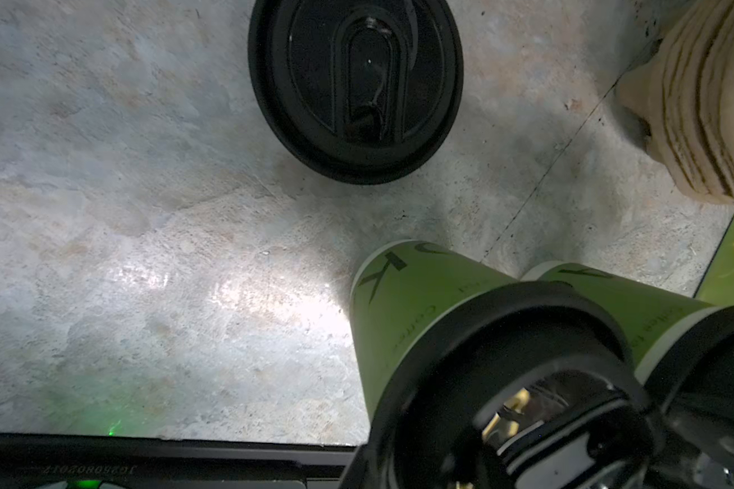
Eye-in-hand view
How far in front of the tool tip does the black round sip lid seen at column 354, row 45 sit along the gripper's pointing direction, ignoring sideways offset? I need it in inches. Digits only.
Answer:
3.9
For alignment with the black round sip lid seen at column 354, row 45, would you move the gripper left or right?
Answer:
left
Am I supposed to move up or down in my camera frame to point at the black round sip lid seen at column 354, row 45?
Answer:
up
